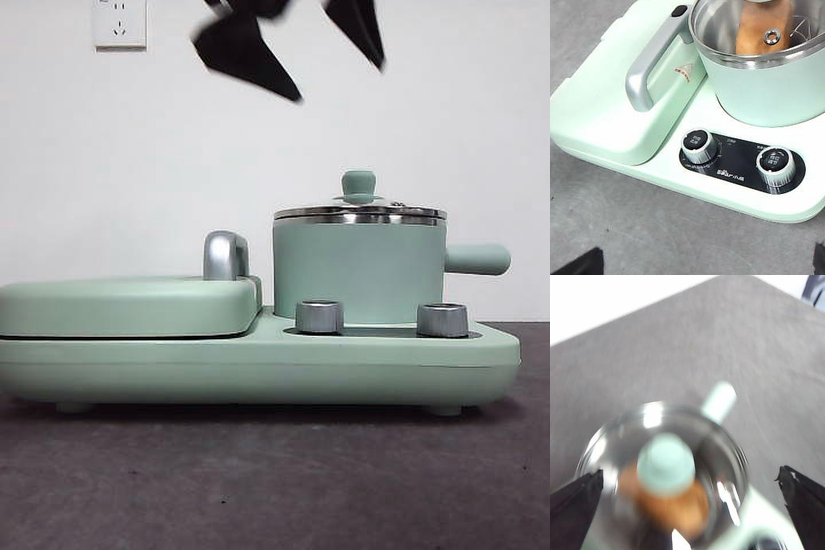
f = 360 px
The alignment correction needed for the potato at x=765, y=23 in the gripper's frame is 51 mm to the right and 80 mm up.
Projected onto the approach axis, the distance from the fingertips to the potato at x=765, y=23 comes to 251 mm.
